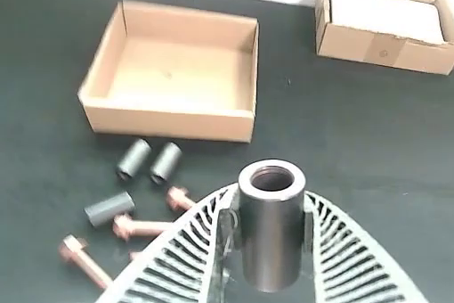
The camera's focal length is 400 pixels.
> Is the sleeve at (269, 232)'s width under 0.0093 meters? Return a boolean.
false
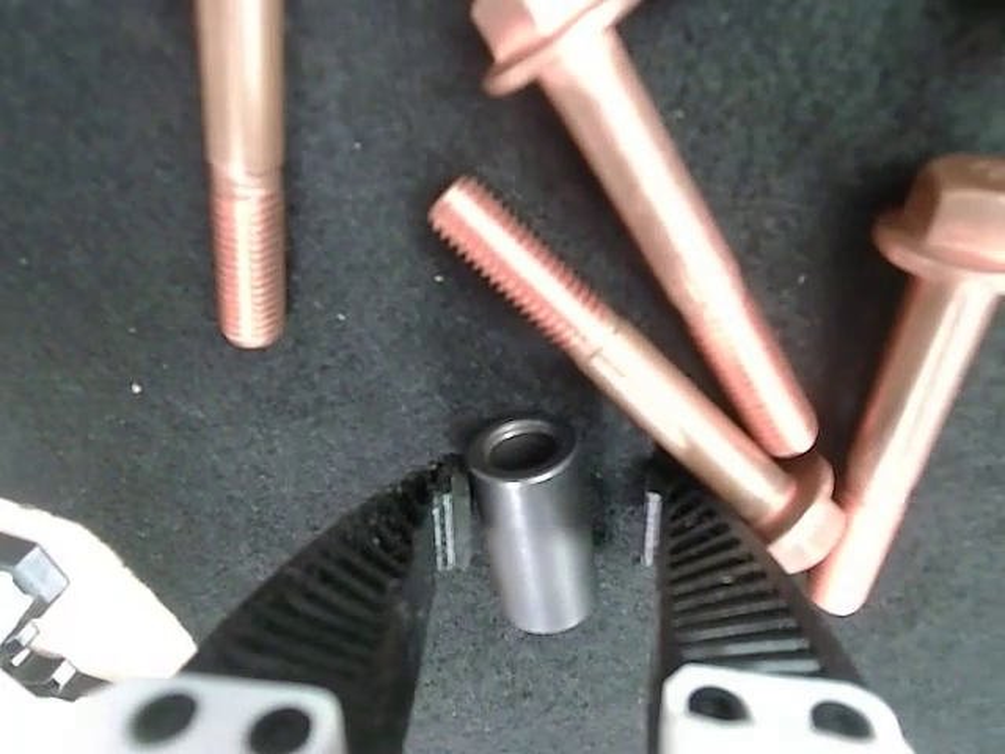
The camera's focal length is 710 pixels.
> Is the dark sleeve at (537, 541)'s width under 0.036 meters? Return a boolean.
true
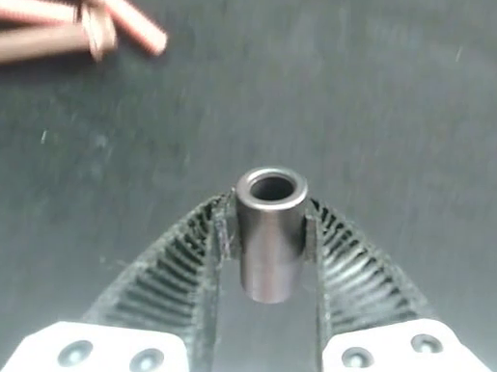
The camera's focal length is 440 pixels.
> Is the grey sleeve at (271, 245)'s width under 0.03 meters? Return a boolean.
true
